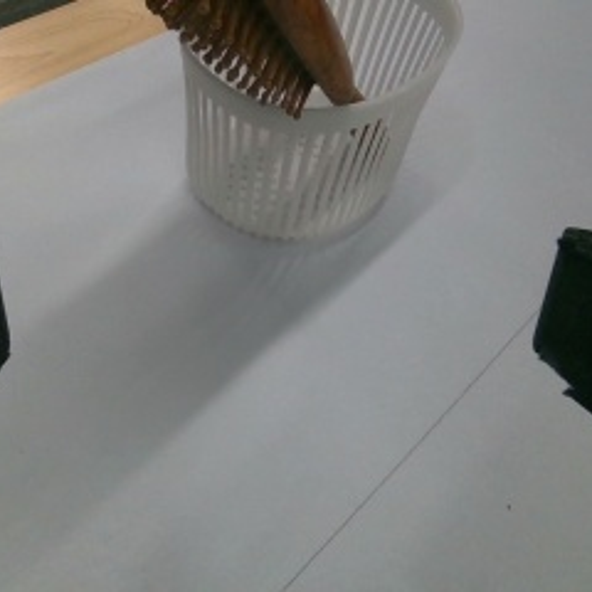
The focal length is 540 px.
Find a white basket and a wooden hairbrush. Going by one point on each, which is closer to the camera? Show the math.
White basket: at (289, 176), depth ≈ 24.0 cm
Wooden hairbrush: at (270, 43), depth ≈ 16.8 cm
Compare the depths: 16.8 < 24.0
Answer: wooden hairbrush
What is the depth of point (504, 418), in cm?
24.1
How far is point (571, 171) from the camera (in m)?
0.335
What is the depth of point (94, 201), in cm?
29.0
